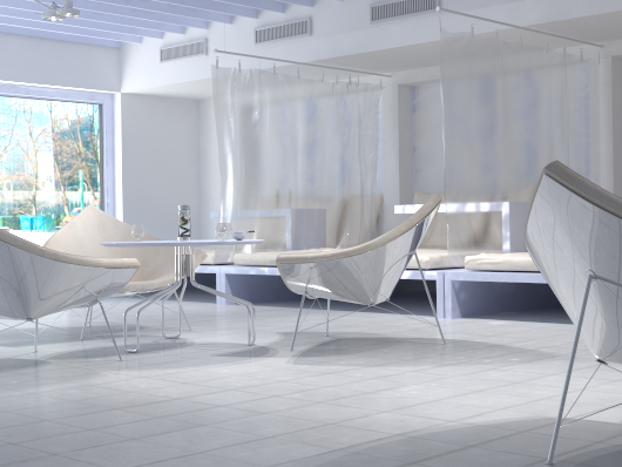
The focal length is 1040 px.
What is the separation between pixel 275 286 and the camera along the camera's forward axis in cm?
846

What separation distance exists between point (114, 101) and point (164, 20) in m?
1.71

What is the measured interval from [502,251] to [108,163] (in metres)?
5.24

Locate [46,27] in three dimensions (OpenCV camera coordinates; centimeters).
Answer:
(-244, -191, 985)

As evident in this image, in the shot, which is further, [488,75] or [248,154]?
[248,154]

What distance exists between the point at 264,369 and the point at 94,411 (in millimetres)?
1053

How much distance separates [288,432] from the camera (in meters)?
3.07

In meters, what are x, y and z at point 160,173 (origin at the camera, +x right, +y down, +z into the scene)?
(-1.59, -0.64, 11.19)

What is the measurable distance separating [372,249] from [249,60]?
4884 mm

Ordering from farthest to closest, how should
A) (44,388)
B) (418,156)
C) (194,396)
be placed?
(418,156) → (44,388) → (194,396)

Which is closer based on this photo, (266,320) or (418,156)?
(266,320)

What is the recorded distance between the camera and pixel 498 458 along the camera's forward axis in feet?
8.67

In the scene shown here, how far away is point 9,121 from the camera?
12.0 metres

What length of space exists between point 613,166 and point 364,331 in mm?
3055

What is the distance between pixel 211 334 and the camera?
19.4 ft

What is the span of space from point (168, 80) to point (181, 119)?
3.74 feet

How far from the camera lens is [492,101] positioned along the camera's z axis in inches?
273

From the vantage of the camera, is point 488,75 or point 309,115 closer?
point 488,75

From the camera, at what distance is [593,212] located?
2.49 metres

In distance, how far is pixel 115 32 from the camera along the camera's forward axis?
9.97 meters

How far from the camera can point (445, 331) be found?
228 inches

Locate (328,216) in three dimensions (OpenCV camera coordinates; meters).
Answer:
(0.15, -0.15, 8.94)

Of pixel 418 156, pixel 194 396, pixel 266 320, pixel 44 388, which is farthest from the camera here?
pixel 418 156
